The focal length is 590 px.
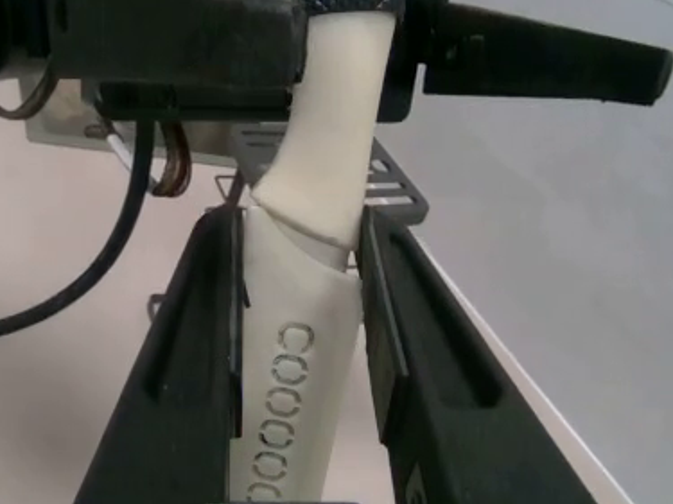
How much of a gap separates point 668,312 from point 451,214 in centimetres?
29.5

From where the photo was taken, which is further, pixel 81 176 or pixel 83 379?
pixel 81 176

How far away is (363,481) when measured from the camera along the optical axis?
54.3cm

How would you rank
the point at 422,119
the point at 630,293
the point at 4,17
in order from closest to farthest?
the point at 4,17, the point at 630,293, the point at 422,119

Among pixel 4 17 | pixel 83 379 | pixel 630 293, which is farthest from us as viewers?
pixel 630 293

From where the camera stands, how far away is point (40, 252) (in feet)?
1.813

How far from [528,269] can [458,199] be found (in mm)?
141

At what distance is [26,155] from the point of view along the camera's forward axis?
0.656 metres

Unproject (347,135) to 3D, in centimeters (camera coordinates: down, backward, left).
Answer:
(-2.2, -11.3, -0.2)

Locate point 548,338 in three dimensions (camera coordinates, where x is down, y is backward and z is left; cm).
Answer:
(10.1, -73.0, -24.6)

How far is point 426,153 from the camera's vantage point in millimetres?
881

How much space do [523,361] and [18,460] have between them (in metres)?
0.578

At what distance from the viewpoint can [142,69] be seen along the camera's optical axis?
10.7 cm

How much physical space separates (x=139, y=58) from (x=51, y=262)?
0.507 m

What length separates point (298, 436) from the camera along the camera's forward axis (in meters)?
0.122

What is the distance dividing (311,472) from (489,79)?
11.4 cm

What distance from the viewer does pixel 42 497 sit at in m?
0.386

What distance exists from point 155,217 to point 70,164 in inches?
5.02

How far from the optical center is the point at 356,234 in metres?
0.119

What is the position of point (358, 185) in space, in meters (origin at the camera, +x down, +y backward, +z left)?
(-0.013, -0.116, -0.004)

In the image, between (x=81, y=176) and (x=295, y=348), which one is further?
(x=81, y=176)

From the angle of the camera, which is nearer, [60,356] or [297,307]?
[297,307]

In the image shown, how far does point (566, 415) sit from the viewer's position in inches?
28.02
